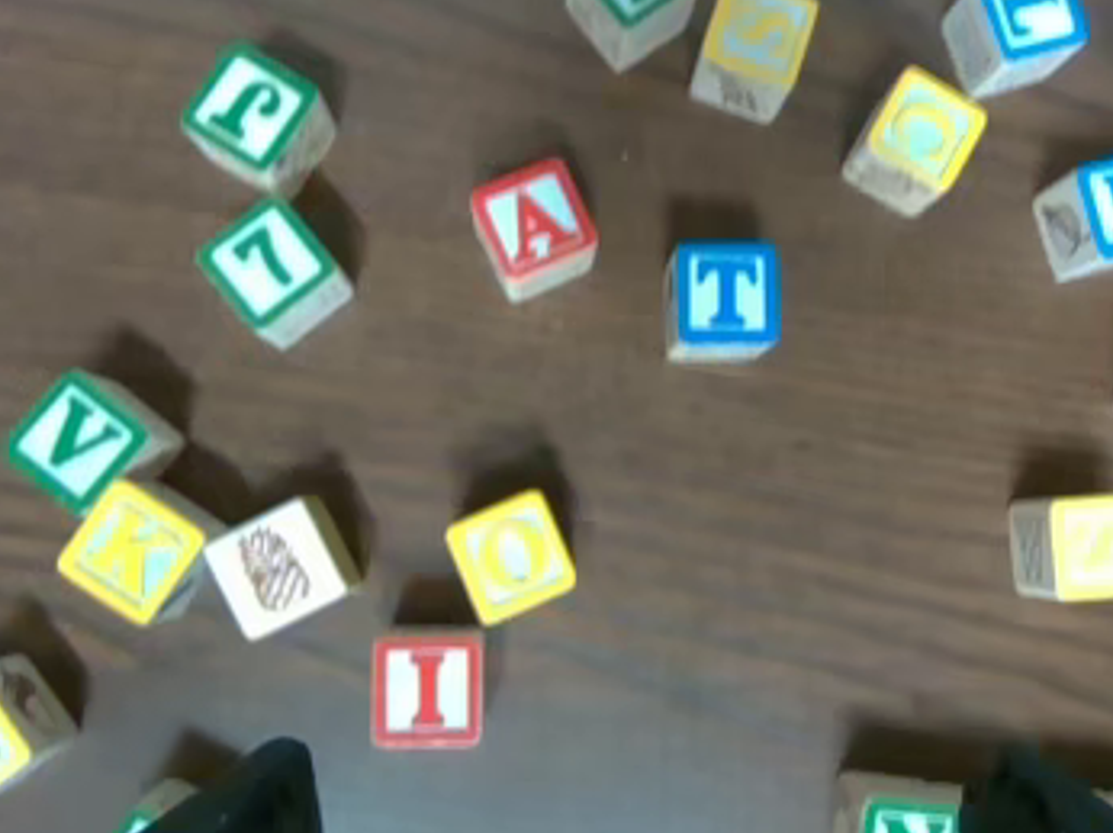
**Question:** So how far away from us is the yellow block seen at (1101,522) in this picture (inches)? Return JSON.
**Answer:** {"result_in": 12.4}

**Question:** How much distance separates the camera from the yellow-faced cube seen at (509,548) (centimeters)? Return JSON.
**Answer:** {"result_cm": 29.8}

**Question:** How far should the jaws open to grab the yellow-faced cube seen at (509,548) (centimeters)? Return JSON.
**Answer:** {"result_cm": 3.0}

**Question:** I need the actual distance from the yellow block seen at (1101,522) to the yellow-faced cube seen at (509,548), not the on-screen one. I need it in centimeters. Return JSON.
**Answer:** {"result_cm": 17.7}

